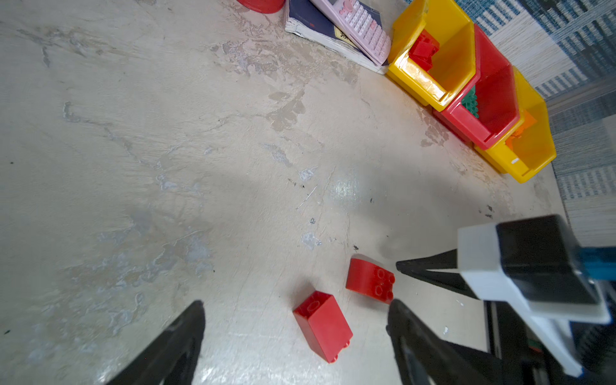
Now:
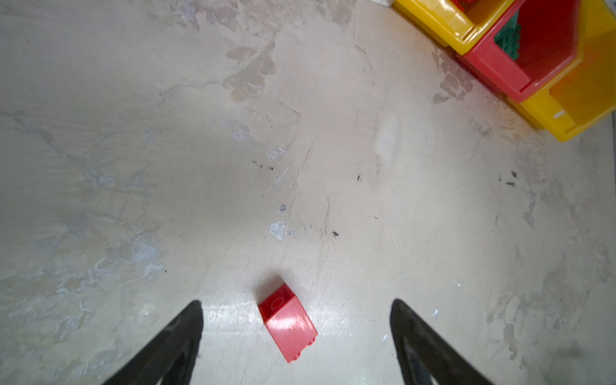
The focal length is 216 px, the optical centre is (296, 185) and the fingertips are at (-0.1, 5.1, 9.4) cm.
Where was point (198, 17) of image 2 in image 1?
[249, 68]
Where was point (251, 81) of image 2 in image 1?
[287, 117]
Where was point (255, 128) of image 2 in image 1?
[290, 153]
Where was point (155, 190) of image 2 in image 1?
[210, 196]
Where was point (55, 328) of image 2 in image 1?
[110, 321]
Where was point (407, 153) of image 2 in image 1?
[407, 184]
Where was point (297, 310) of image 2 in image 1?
[334, 311]
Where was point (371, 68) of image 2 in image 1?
[374, 116]
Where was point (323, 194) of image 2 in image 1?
[344, 212]
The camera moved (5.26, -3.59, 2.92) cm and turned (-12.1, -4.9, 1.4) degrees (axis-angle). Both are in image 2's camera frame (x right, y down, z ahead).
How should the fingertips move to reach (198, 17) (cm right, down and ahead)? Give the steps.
Match in image 1: (249, 68)
Lens distortion: small
With the camera's turn undone = (249, 68) rotated by (12.1, 4.9, -1.4) degrees = (259, 4)
Parallax in x = 259 - 198 = 61 px
Pixels from centre = 259 - 296 = -37 px
Depth = (focal length * move right - pixels from centre * move ahead) / parallax = (216 * 5.26 - (-37) * 2.92) / 61 = (1136.16 - (-108.04)) / 61 = 1244.2 / 61 = 20.4 cm
Right of the camera ≈ -9.2 cm
Down from the camera ≈ -14.9 cm
Offset = (right, down, depth) - fingertips = (-9.2, -14.9, 20.4) - (-0.1, 5.1, 9.4) = (-9.1, -20.0, 11.0) cm
If I closed now, would that point be between the fingertips? no
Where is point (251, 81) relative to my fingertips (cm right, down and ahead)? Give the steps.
Match in image 1: (287, 117)
Lens distortion: small
With the camera's turn undone = (287, 117) rotated by (12.1, 4.9, -1.4) degrees = (303, 62)
Parallax in x = 303 - 251 = 52 px
Pixels from centre = 303 - 296 = 7 px
Depth = (focal length * move right - pixels from centre * move ahead) / parallax = (216 * 5.26 - 7 * 2.92) / 52 = (1136.16 - 20.44) / 52 = 1115.72 / 52 = 21.5 cm
Right of the camera ≈ -4.4 cm
Down from the camera ≈ -9.7 cm
Offset = (right, down, depth) - fingertips = (-4.4, -9.7, 21.5) - (-0.1, 5.1, 9.4) = (-4.3, -14.8, 12.1) cm
If I closed now, would that point be between the fingertips? no
